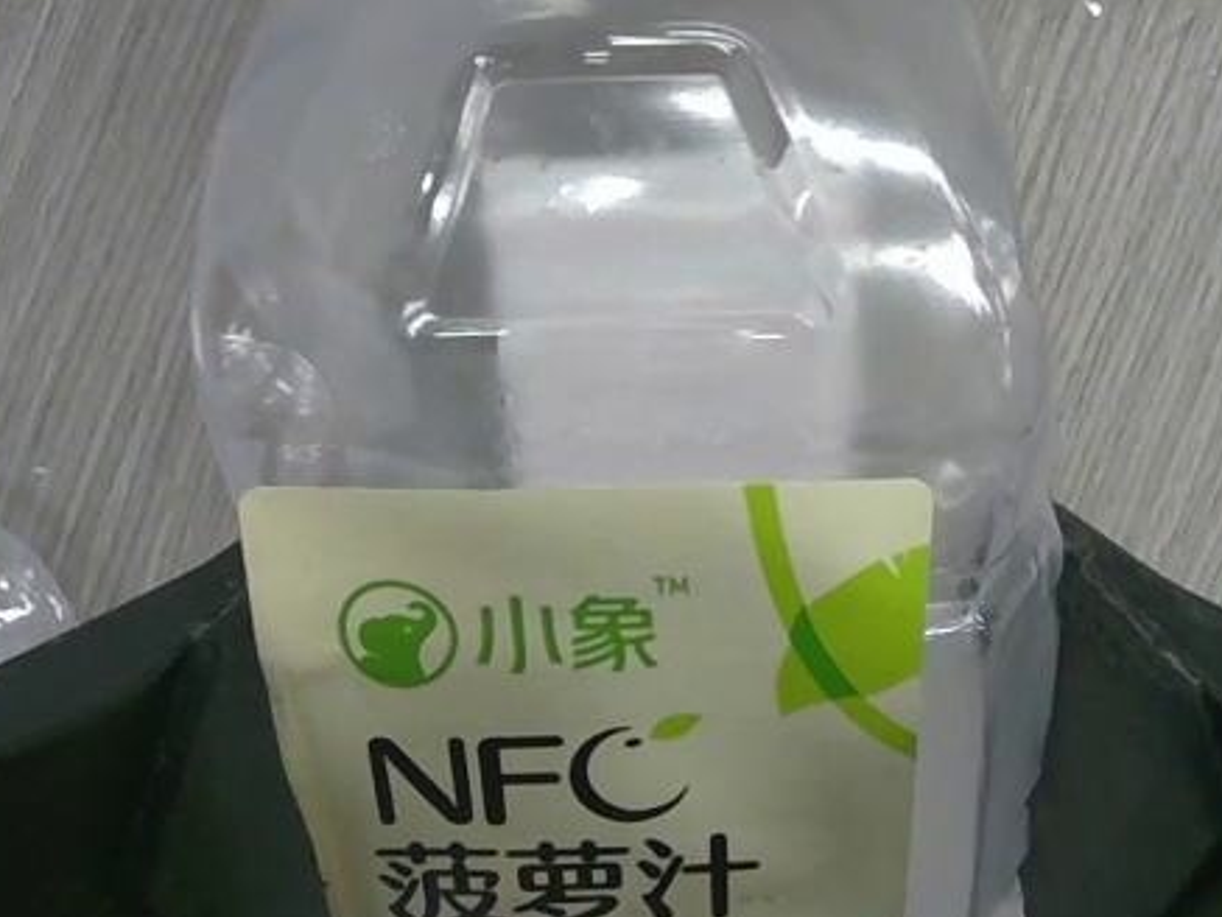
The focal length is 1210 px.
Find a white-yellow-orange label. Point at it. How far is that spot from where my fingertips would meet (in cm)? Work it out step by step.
Where the fingertips would meet: at (676, 506), depth ~ 14.9 cm
White-yellow-orange label: at (591, 675), depth ~ 8.9 cm
Ahead = object depth - fingertip depth = 8.9 - 14.9 = -6.0 cm
Right of the fingertips ~ -0.5 cm
Down from the fingertips ~ 0.5 cm
Distance = sqrt(ahead**2 + right**2 + down**2) = sqrt((-6.0)**2 + (-0.5)**2 + 0.5**2) = 6.0 cm
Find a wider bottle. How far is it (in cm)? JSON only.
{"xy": [616, 258], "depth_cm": 8.9}
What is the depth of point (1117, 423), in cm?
23.2
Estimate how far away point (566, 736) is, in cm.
9.0
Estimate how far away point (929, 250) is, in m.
0.091
